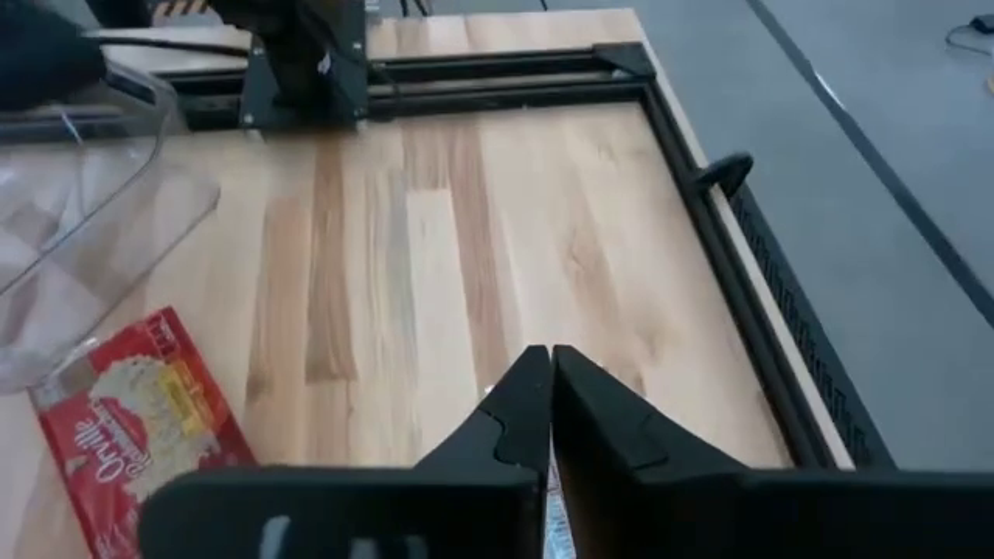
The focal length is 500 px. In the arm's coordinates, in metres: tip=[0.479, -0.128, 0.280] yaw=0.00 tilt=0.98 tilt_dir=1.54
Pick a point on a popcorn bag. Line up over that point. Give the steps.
Popcorn bag: pixel (140, 426)
Spot straight below the gripper: (493, 553)
Offset right in the image ≈ -0.258 m
Offset up in the image ≈ 0.078 m
Image right, in the arm's axes = (cos(yaw), sin(yaw)) = (cos(0.00), sin(0.00)) = (1.000, 0.000)
Image up, in the arm's axes = (-sin(yaw), cos(yaw)) = (0.000, 1.000)
Move = offset right · image right + offset up · image up = -0.258 · (1.000, 0.000) + 0.078 · (0.000, 1.000) = (-0.258, 0.078) m
New position = tip + move = (0.479, -0.128) + (-0.258, 0.078) = (0.221, -0.050) m
Distance to move = √((-0.258)² + 0.078²) = 0.270 m
Already lined up (within 0.02 m)? 0.270 ≥ 0.02, so no
